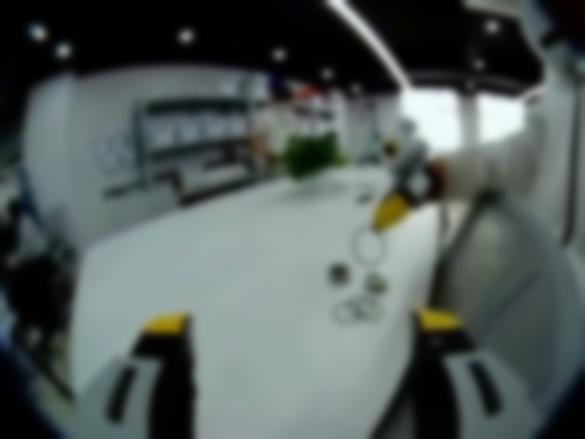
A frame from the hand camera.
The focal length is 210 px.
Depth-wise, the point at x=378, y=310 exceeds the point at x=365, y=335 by 4.0 centimetres.
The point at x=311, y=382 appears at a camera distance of 18.5 centimetres.
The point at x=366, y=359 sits 20.2 centimetres from the camera.
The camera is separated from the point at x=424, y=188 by 22.0 centimetres.
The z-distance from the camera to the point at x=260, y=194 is 116.4 centimetres.
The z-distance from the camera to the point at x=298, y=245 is 52.6 centimetres.
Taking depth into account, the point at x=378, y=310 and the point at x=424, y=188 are 19.5 centimetres apart.
